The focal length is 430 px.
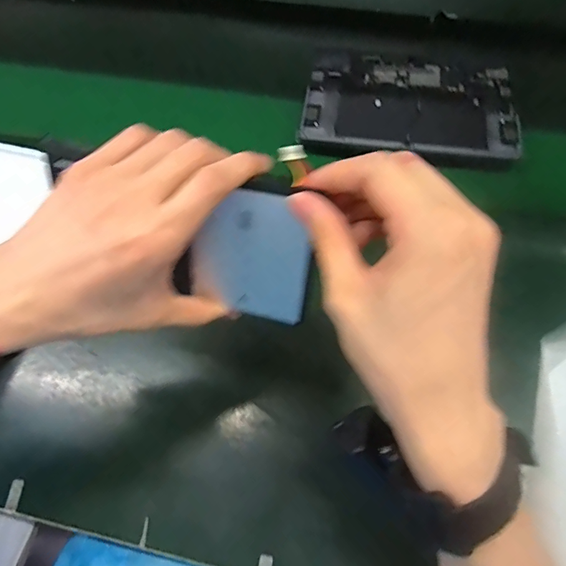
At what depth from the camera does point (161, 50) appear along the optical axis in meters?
0.719

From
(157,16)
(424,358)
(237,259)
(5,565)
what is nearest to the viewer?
(424,358)

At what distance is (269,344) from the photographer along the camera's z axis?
431mm

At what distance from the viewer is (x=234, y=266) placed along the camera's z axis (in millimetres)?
270

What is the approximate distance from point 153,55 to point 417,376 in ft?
2.403

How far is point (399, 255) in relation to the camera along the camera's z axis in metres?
0.181

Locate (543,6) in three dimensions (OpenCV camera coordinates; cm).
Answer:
(56.0, -59.5, 92.8)

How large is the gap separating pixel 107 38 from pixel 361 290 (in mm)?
737

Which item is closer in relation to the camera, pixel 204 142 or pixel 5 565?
pixel 204 142

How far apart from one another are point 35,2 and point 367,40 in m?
0.550

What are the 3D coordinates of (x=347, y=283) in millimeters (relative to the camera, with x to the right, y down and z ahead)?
(30, 0, 203)

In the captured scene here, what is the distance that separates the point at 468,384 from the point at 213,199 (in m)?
0.148

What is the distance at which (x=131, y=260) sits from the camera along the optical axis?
21.0cm

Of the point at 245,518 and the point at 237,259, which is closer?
the point at 237,259

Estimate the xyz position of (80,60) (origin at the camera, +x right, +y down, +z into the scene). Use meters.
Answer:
(-0.335, -0.368, 0.713)

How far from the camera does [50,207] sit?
0.221 metres

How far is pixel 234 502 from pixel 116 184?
289 millimetres

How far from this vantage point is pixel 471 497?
191mm

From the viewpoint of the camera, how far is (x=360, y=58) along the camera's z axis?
55.8 cm

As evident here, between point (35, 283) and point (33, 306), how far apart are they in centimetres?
1.2

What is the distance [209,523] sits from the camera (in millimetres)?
367

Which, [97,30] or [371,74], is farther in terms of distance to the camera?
[97,30]

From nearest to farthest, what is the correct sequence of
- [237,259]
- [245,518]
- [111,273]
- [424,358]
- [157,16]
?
1. [424,358]
2. [111,273]
3. [237,259]
4. [245,518]
5. [157,16]
